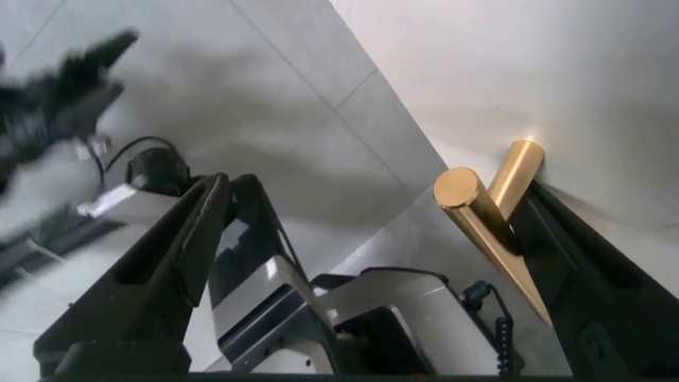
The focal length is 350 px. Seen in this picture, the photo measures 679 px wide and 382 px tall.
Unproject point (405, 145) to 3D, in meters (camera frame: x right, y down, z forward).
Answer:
(0.162, -0.107, 0.823)

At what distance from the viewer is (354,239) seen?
1028 mm

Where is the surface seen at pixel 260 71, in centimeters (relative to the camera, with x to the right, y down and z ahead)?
(-13.8, -21.3, 61.6)

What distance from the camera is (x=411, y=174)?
2.934 feet

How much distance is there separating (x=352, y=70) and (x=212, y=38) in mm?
253

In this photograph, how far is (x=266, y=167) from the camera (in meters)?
0.763

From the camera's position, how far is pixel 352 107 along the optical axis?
28.10 inches

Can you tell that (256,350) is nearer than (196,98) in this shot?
Yes

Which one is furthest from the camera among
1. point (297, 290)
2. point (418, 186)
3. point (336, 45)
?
point (418, 186)

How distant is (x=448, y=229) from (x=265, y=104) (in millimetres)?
556

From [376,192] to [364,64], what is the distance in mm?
357

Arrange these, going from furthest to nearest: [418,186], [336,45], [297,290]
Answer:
[418,186]
[336,45]
[297,290]

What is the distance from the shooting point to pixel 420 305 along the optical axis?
1.997 ft

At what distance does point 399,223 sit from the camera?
3.345ft

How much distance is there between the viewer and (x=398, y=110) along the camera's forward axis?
750mm

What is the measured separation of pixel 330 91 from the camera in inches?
26.64

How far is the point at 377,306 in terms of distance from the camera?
65.9cm

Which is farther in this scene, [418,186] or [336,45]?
[418,186]

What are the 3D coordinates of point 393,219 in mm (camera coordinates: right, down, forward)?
(161, 83, 1007)

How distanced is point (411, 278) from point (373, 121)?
33.7 centimetres

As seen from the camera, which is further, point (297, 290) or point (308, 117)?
point (308, 117)

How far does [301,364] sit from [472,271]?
0.547m

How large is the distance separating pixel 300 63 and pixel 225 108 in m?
0.165
